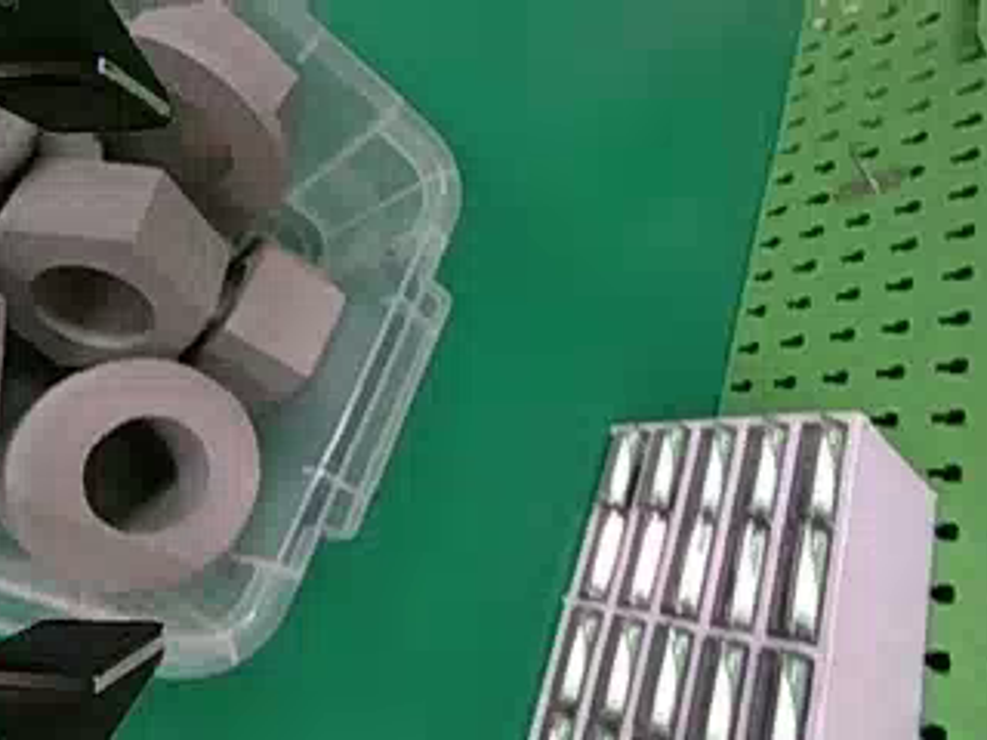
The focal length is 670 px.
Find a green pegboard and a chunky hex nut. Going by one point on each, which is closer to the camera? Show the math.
Green pegboard: pixel (939, 316), depth ≈ 60.7 cm
Chunky hex nut: pixel (103, 263), depth ≈ 27.1 cm
Depths: 27.1 < 60.7
Answer: chunky hex nut
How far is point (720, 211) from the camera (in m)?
0.785
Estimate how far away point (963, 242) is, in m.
0.625
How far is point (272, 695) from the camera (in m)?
0.404
